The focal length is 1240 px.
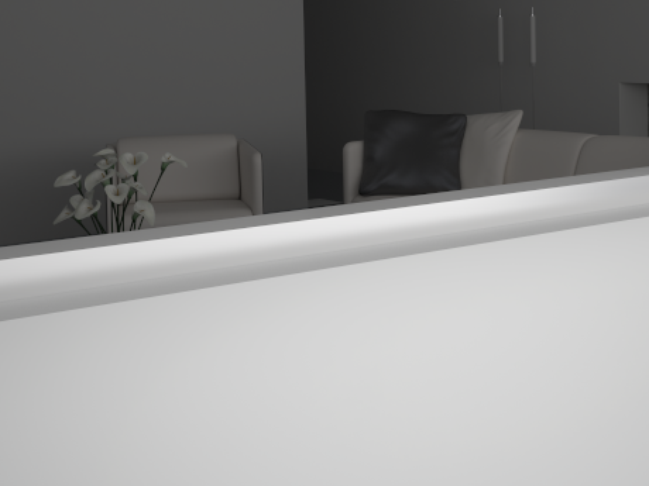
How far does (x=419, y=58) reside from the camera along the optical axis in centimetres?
993

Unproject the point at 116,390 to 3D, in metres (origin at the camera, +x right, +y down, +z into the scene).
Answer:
(-0.37, 0.26, 2.32)

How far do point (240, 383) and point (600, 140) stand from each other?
396 centimetres

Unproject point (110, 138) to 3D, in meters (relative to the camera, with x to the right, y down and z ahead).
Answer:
(-1.36, -0.67, 8.05)

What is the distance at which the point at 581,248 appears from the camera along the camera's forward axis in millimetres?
2957

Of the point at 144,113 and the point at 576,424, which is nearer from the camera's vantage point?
the point at 576,424

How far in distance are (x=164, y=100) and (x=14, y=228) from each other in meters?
1.25

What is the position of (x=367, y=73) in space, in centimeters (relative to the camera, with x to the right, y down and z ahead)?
(36, -144, 1054)

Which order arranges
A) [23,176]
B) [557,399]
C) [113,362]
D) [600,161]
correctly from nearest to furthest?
[113,362], [557,399], [600,161], [23,176]

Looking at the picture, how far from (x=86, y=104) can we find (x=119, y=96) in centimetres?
22

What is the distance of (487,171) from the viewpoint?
6.45 metres

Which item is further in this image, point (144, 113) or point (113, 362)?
point (144, 113)

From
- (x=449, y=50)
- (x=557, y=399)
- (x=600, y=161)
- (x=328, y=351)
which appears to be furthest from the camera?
(x=449, y=50)

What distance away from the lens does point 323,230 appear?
2.15m

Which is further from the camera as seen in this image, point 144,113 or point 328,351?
point 144,113

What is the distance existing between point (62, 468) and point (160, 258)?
52 cm

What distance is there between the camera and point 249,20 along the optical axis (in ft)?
27.9

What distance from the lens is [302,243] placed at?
2.12 meters

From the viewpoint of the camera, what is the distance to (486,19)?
30.2 feet

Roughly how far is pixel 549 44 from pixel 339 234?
6.85m

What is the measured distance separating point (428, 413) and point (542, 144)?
378 cm

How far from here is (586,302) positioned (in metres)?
2.98

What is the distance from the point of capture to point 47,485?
2273 millimetres
